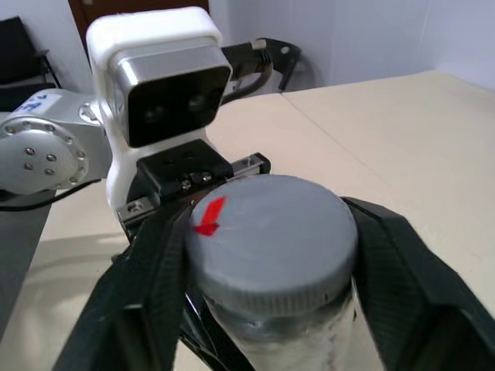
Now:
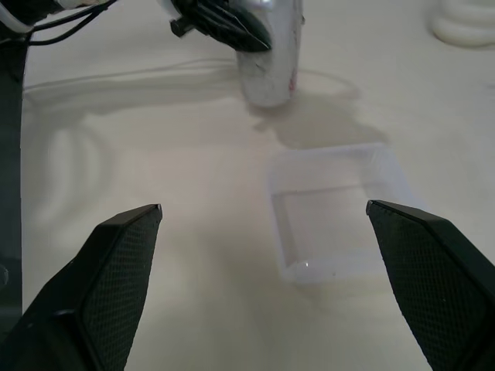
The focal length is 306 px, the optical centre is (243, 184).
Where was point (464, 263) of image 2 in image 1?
on the gripper
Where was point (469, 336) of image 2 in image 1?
on the gripper
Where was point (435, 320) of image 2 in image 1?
on the gripper
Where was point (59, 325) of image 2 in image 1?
on the gripper
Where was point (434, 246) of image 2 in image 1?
on the gripper
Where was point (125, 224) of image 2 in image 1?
on the gripper
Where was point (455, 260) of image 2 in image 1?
on the gripper
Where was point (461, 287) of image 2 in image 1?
on the gripper
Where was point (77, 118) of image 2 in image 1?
[71, 292]
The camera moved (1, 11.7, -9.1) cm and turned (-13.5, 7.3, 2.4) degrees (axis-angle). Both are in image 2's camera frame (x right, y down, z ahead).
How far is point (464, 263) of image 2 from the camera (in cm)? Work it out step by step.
Same point in image 1: it moves with the camera, so can't triangulate
Depth by eye ≈ 6.2 cm
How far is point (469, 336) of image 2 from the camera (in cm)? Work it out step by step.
Same point in image 1: it moves with the camera, so can't triangulate
Depth by eye ≈ 5.9 cm
